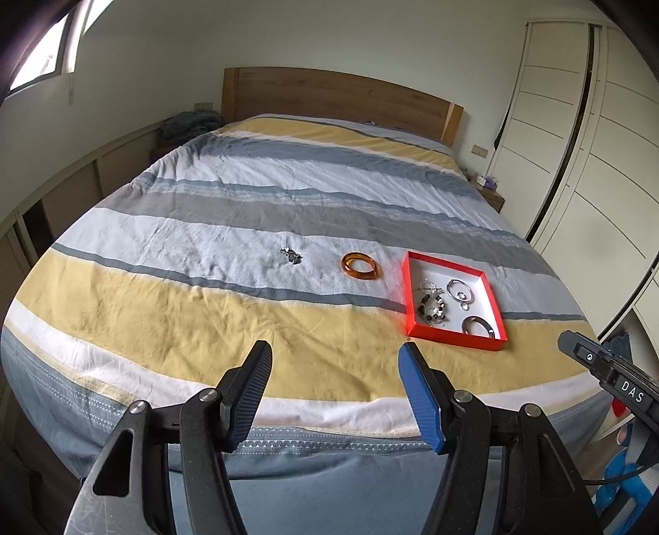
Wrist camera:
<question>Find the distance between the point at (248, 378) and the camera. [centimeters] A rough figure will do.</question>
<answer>9 cm</answer>
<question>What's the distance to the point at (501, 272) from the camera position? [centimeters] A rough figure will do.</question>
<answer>62 cm</answer>
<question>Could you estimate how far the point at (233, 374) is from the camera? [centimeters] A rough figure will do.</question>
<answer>9 cm</answer>
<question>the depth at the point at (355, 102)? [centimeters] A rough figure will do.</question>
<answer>153 cm</answer>
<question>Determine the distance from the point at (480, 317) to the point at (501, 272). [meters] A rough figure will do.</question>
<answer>0.25 m</answer>
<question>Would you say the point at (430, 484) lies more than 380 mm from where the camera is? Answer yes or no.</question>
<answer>no</answer>
